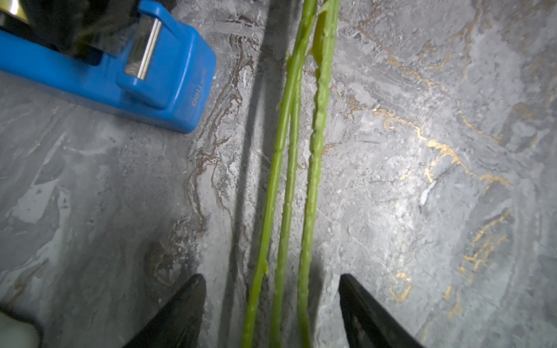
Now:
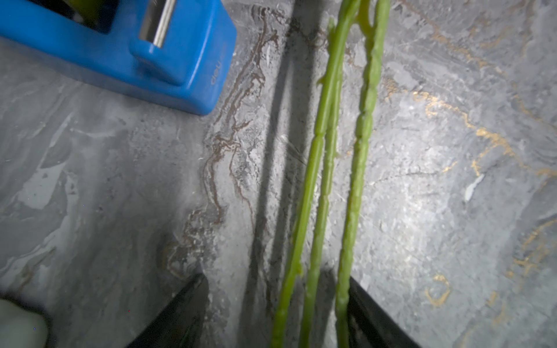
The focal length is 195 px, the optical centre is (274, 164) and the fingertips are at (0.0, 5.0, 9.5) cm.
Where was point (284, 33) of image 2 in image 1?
[258, 58]
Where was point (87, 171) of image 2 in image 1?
[79, 186]
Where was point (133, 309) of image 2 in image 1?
[121, 316]
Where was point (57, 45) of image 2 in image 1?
[50, 75]
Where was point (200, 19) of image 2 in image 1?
[180, 51]
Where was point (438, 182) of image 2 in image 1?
[397, 188]
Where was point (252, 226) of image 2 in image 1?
[232, 233]
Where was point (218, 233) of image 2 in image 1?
[201, 241]
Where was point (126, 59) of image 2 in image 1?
[113, 88]
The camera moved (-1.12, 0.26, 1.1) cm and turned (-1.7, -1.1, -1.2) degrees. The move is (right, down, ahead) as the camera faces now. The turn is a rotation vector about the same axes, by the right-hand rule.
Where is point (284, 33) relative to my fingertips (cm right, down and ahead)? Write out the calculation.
Same point in image 1: (258, 58)
Lens distortion: small
Without the rotation = (258, 58) rotated by (1.7, 1.1, 1.2) degrees = (264, 50)
Shift in x = 264 - 284 = -20 px
Pixels from centre = 264 - 274 = -10 px
Depth = (focal length * move right - pixels from centre * move ahead) / shift = (195 * (-1.12) - (-10) * 1.1) / (-20) = (-218.4 - (-11)) / (-20) = -207.4 / (-20) = 10.4 cm
Right of the camera ~ 0.5 cm
Down from the camera ~ -6.6 cm
From the fingertips = (right, down, depth) - fingertips = (0.5, -6.6, 10.4) - (0.0, 5.0, 9.5) = (0.5, -11.6, 0.9) cm
Between the fingers? no
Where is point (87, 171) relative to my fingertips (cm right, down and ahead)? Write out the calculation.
Same point in image 1: (79, 186)
Lens distortion: small
Without the rotation = (79, 186) rotated by (1.7, 1.1, 1.2) degrees = (86, 176)
Shift in y = 176 - 171 = 5 px, too small to triangulate
Estimated depth ~ 11.4 cm
Right of the camera = (x - centre x) * depth / focal length = (87 - 274) * 11.4 / 195 = -10.9 cm
Down from the camera = (y - centre y) * depth / focal length = (171 - 164) * 11.4 / 195 = 0.4 cm
From the fingertips = (right, down, depth) - fingertips = (-10.9, 0.4, 11.4) - (0.0, 5.0, 9.5) = (-10.9, -4.6, 1.9) cm
Between the fingers? no
